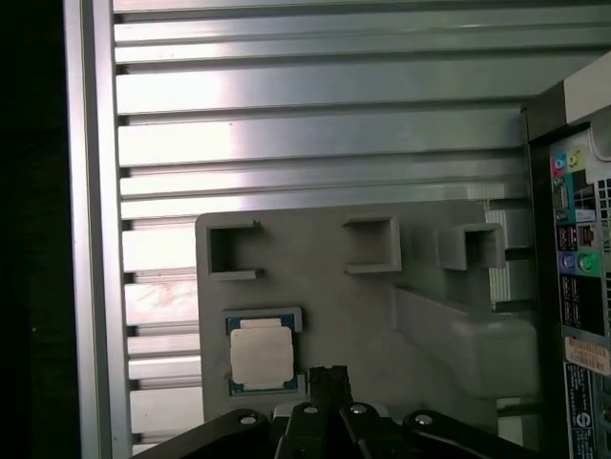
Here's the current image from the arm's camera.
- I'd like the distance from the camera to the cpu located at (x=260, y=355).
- roughly 26.1 cm
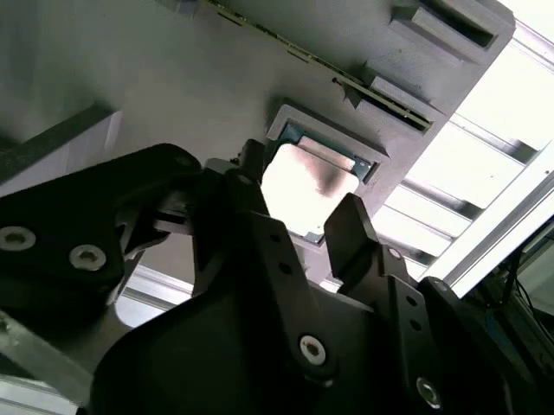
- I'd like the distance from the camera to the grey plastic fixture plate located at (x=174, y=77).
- roughly 15.7 cm
